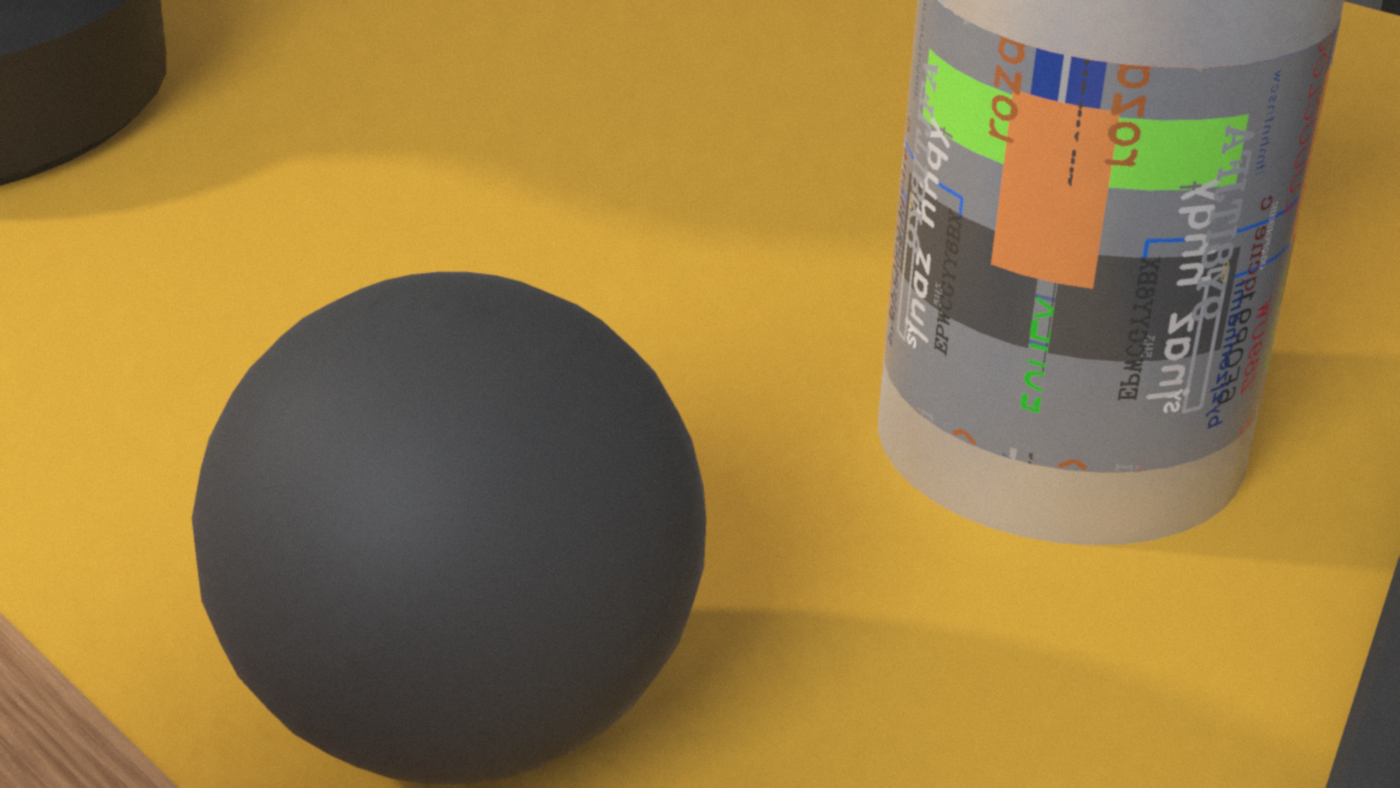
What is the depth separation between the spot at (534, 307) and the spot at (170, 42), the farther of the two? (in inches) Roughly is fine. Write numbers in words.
ten inches
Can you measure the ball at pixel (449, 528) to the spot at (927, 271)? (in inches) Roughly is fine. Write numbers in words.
five inches
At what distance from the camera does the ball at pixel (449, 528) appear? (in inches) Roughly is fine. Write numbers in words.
ten inches
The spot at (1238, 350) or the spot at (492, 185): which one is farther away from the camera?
the spot at (492, 185)
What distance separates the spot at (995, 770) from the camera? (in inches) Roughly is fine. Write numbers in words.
twelve inches
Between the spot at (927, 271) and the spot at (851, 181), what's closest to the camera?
the spot at (927, 271)
